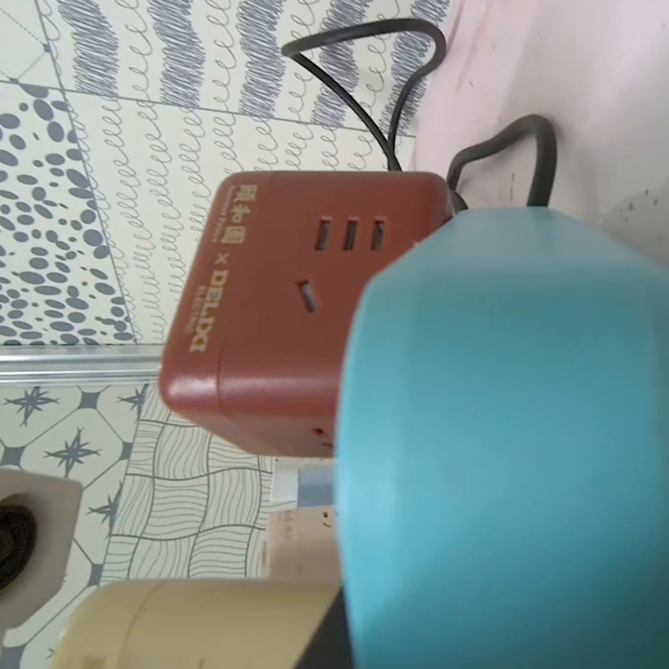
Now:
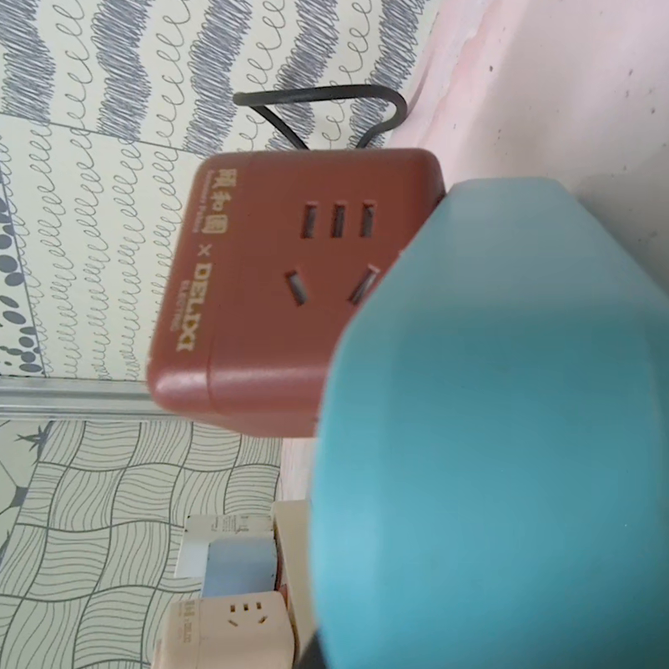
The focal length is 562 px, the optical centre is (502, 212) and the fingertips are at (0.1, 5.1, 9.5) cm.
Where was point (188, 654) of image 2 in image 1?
[289, 550]
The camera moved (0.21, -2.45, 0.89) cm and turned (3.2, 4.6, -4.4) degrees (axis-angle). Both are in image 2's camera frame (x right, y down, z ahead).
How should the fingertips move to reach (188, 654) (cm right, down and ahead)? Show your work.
In image 1: (289, 550)
Lens distortion: small
Corrected for the turn = (289, 550) rotated by (-3.2, -4.6, 4.4) degrees = (198, 587)
Parallax in y = 587 - 654 = -67 px
Pixels from centre = 587 - 212 = 375 px
Depth = (focal length × move down - pixels from centre × move ahead) / parallax = (562 × (-2.45) - 375 × 0.89) / (-67) = (-1376.9 - 333.75) / (-67) = -1710.65 / (-67) = 25.5 cm
Right of the camera ≈ -14.3 cm
Down from the camera ≈ 18.8 cm
Offset = (right, down, depth) - fingertips = (-14.3, 18.8, 25.5) - (0.1, 5.1, 9.5) = (-14.4, 13.7, 16.0) cm
Between the fingers? no
